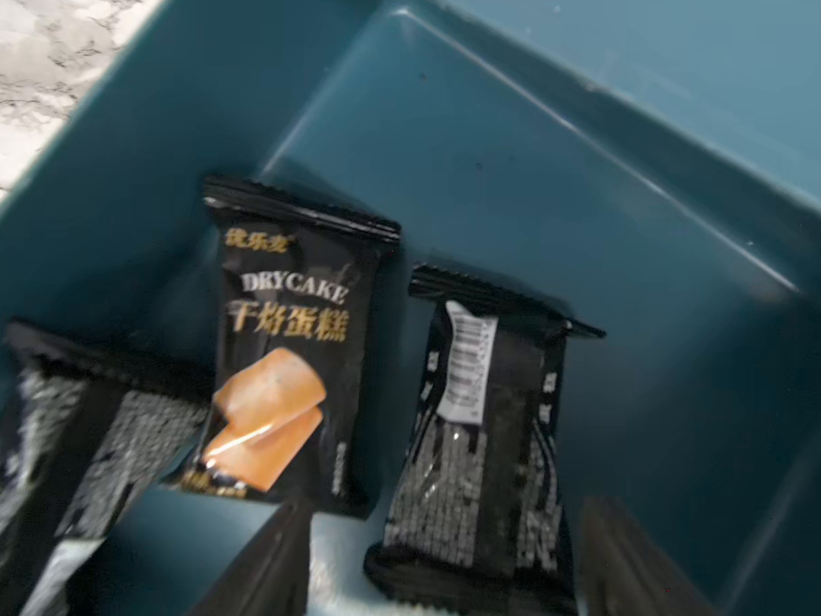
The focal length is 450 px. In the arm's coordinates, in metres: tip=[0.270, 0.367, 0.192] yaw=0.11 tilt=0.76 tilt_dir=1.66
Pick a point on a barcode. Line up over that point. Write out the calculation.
Barcode: at (469, 365)
Where the gripper would land: (437, 515)
Error right in the image ~ 0.009 m
Error up in the image ~ 0.034 m
Image right, in the arm's axes = (cos(yaw), sin(yaw)) = (cos(0.11), sin(0.11)) = (0.994, 0.110)
Image up, in the arm's axes = (-sin(yaw), cos(yaw)) = (-0.110, 0.994)
Move = error right * image right + error up * image up = 0.009 * (0.994, 0.110) + 0.034 * (-0.110, 0.994) = (0.005, 0.035) m
Goal = tip + move = (0.270, 0.367) + (0.005, 0.035) = (0.275, 0.402) m
Distance to move = sqrt(0.005**2 + 0.035**2) = 0.035 m
Lined up before the move (within 0.02 m)? 0.035 >= 0.02, so no
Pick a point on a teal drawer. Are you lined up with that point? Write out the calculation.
Teal drawer: at (486, 166)
Where the gripper would land: (437, 515)
Error right in the image ~ 0.015 m
Error up in the image ~ 0.093 m
Image right, in the arm's axes = (cos(yaw), sin(yaw)) = (cos(0.11), sin(0.11)) = (0.994, 0.110)
Image up, in the arm's axes = (-sin(yaw), cos(yaw)) = (-0.110, 0.994)
Move = error right * image right + error up * image up = 0.015 * (0.994, 0.110) + 0.093 * (-0.110, 0.994) = (0.005, 0.094) m
Goal = tip + move = (0.270, 0.367) + (0.005, 0.094) = (0.275, 0.461) m
Distance to move = sqrt(0.005**2 + 0.094**2) = 0.094 m
Lined up (within 0.02 m)? 0.094 >= 0.02, so no
